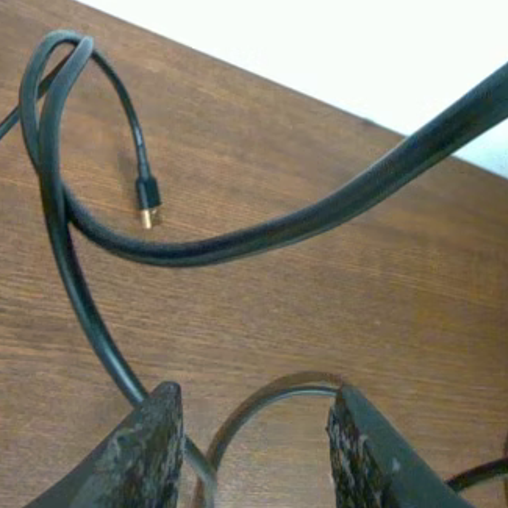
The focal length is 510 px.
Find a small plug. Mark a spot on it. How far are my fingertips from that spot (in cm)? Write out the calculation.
Where the fingertips would meet: at (263, 411), depth ≈ 9.5 cm
Small plug: at (147, 189), depth ≈ 33.0 cm
Forward = object depth - fingertip depth = 33.0 - 9.5 = 23.5 cm
Right of the fingertips ≈ -7.7 cm
Down from the fingertips ≈ -6.1 cm
Straight-line distance = √(forward² + right² + down²) = √(23.5² + (-7.7)² + (-6.1)²) = 25.5 cm
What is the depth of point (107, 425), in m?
0.287
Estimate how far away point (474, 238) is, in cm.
49.1
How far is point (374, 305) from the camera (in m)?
0.407
